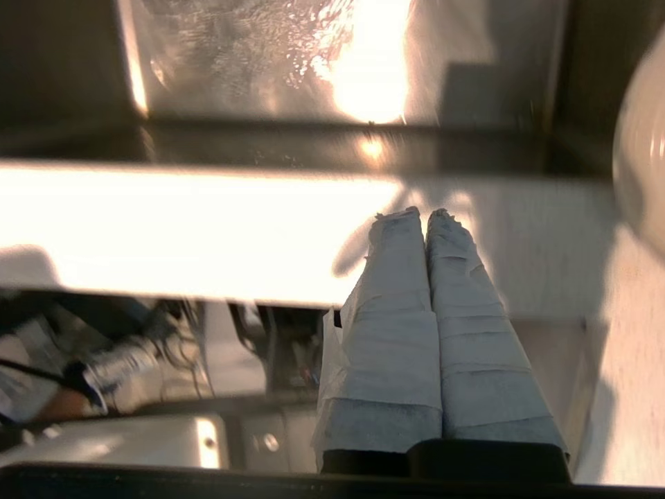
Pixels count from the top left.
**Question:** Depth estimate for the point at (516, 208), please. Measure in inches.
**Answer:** approx. 11.7 in

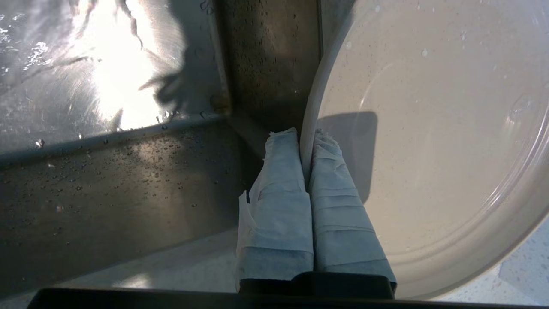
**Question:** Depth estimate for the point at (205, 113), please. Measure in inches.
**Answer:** approx. 12.1 in

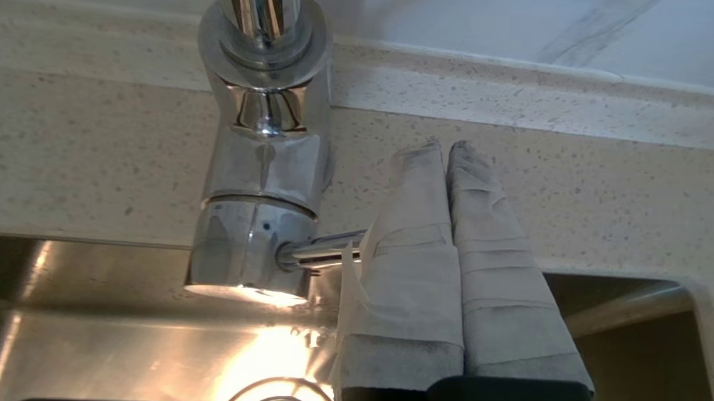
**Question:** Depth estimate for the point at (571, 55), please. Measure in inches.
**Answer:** approx. 9.5 in

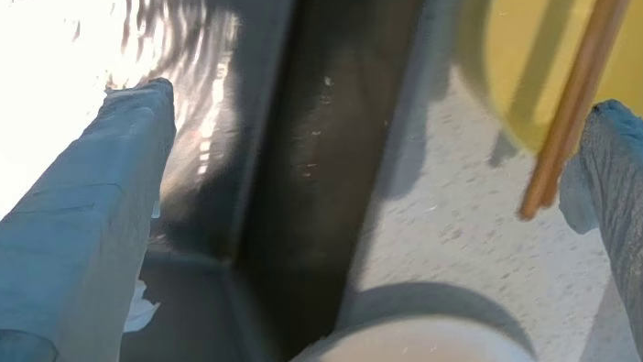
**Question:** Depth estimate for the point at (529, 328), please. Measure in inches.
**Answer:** approx. 13.4 in

